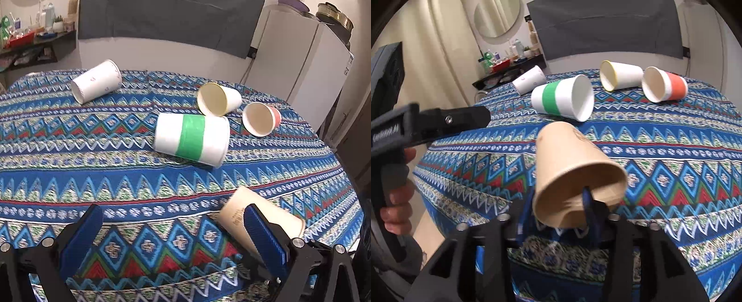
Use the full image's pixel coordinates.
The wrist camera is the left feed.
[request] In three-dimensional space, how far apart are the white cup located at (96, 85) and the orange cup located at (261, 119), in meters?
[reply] about 0.340m
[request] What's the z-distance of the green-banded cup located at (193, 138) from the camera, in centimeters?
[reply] about 21.7cm
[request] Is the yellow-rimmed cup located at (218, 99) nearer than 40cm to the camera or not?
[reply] yes
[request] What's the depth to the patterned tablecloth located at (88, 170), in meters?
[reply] about 0.202m
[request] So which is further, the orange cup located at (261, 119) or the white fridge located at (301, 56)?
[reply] the white fridge
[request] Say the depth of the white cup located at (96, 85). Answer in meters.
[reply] about 0.287m
